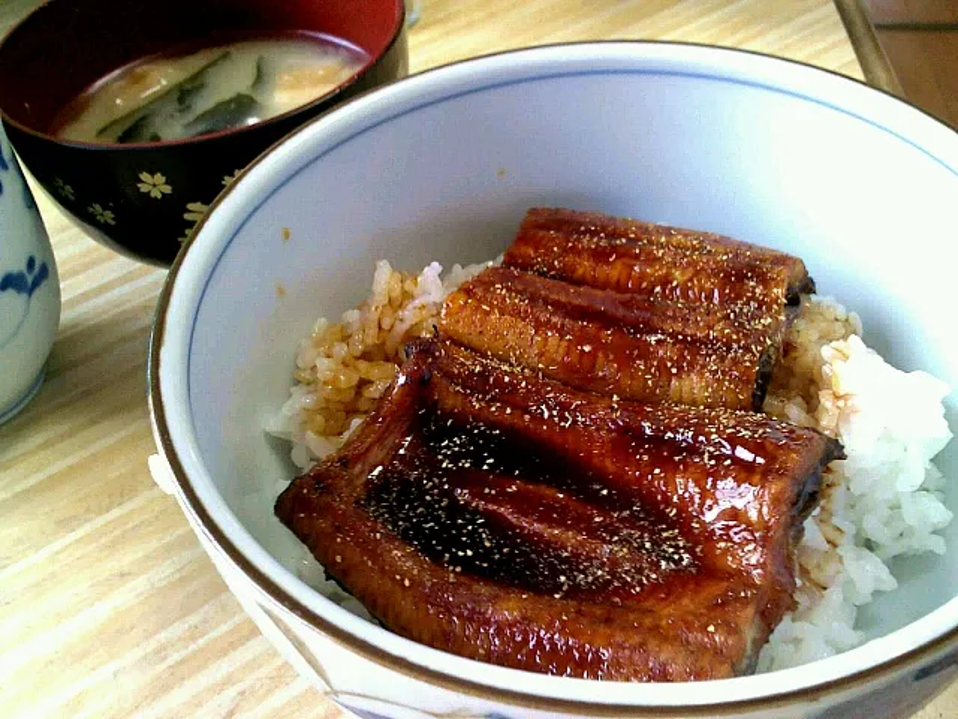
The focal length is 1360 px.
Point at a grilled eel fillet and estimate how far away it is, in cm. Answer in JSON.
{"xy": [563, 520], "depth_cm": 24.3}
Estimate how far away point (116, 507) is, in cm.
29.9
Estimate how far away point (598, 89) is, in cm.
30.2
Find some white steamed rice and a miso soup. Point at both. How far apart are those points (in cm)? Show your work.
White steamed rice: at (801, 393), depth ≈ 28.8 cm
Miso soup: at (207, 89), depth ≈ 35.9 cm
Gap in the image plane ≈ 16.1 cm
Depth gap = 35.9 - 28.8 = 7.1 cm
Straight-line distance = √(gap in the image plane² + depth gap²) = √(16.1² + 7.1²) = 17.6 cm
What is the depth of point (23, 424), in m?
0.32
